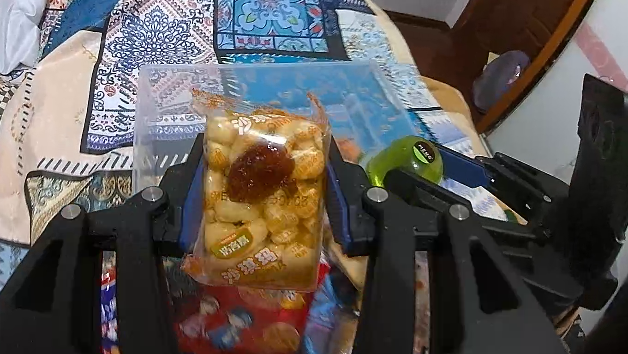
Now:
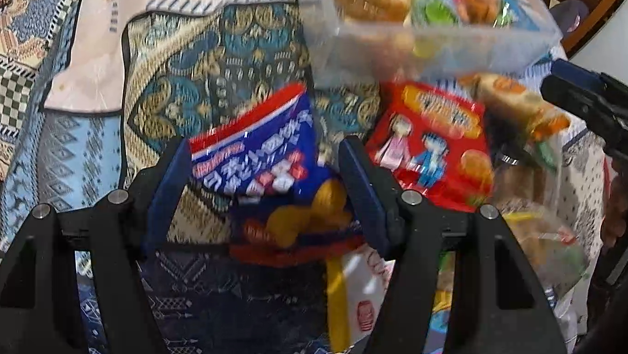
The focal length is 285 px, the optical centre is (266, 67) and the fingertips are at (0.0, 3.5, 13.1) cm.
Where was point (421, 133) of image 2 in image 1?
[226, 310]
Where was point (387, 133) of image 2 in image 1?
[194, 309]
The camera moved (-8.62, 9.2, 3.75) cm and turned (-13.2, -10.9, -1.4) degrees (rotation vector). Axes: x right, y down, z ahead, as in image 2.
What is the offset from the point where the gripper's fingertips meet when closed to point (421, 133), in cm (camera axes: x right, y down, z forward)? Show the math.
Same point in image 1: (226, 310)
Lens distortion: too large to triangulate
Depth ≈ 13.7 cm
Right of the camera ≈ 8.5 cm
Down from the camera ≈ 3.7 cm
From the fingertips = (right, down, depth) - fingertips = (8.5, 3.7, 13.7) - (0.0, 3.5, 13.1) = (8.5, 0.2, 0.6) cm
Between the fingers? no
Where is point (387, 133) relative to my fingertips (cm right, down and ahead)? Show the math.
Same point in image 1: (194, 309)
Lens distortion: too large to triangulate
Depth ≈ 13.6 cm
Right of the camera ≈ 6.3 cm
Down from the camera ≈ 3.5 cm
From the fingertips = (right, down, depth) - fingertips = (6.3, 3.5, 13.6) - (0.0, 3.5, 13.1) = (6.3, 0.0, 0.5) cm
Between the fingers? no
